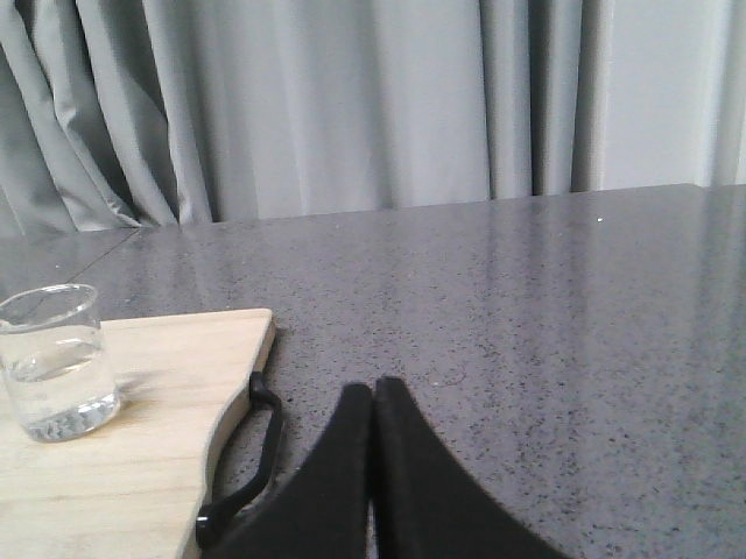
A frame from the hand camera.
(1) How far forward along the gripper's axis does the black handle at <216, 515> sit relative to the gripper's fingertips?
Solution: Roughly 3.1 inches.
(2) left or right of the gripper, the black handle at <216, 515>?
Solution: Left.
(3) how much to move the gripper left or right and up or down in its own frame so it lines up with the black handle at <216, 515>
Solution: 2.4 inches to the left, 3.9 inches down.
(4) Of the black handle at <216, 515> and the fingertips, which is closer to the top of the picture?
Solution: The fingertips.
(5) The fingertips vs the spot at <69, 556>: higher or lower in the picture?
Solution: Higher.
